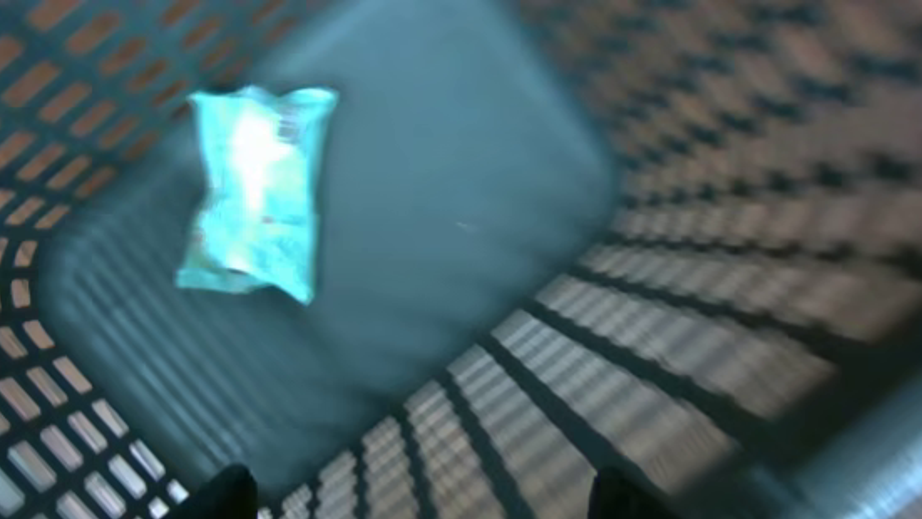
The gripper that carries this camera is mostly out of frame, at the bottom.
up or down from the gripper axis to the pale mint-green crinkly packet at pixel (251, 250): Down.
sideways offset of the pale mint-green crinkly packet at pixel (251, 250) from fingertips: 10.1 cm left.
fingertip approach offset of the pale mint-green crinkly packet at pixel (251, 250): 24.6 cm.
